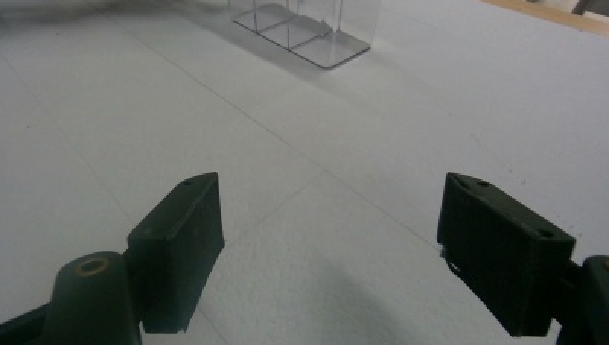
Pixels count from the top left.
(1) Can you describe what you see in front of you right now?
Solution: I see a broad, pale surface stretching away from my two dark gripper fingers, which come in from the lower left and lower right. Near the top of the view is part of a clear, see-through object with dividers, cut off by the edge of the picture. A strip of light brown edging shows in the top right corner.
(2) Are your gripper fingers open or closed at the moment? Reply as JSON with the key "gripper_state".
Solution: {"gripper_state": "open"}
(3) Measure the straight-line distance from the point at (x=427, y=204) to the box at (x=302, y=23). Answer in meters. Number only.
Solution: 0.163
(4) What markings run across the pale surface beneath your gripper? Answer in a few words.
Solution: Thin, faint grey lines
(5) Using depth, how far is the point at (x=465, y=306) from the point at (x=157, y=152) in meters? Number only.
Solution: 0.177
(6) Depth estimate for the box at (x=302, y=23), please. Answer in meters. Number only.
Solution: 0.248
